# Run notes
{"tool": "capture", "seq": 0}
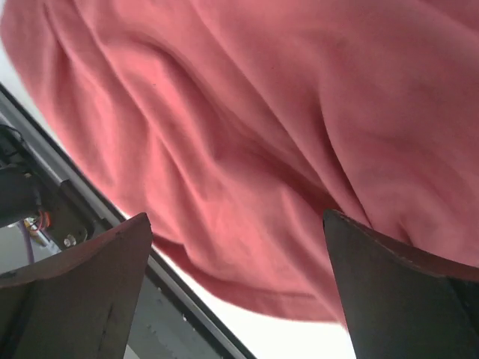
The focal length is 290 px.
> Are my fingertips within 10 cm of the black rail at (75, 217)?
no
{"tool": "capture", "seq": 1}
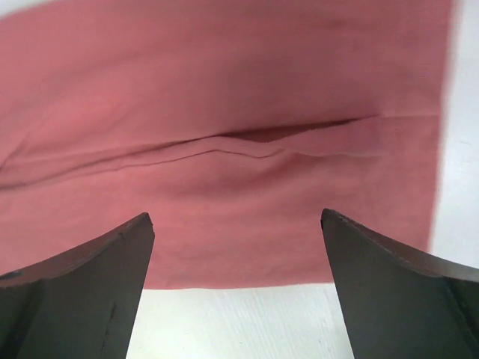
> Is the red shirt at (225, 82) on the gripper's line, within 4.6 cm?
yes
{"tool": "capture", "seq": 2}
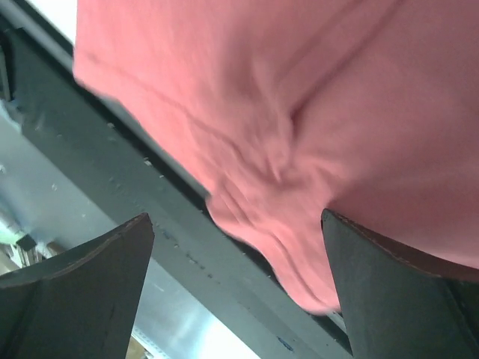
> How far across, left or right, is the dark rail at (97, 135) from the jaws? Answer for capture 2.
left by 11 cm
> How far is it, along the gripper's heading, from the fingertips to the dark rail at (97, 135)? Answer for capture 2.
about 9 cm
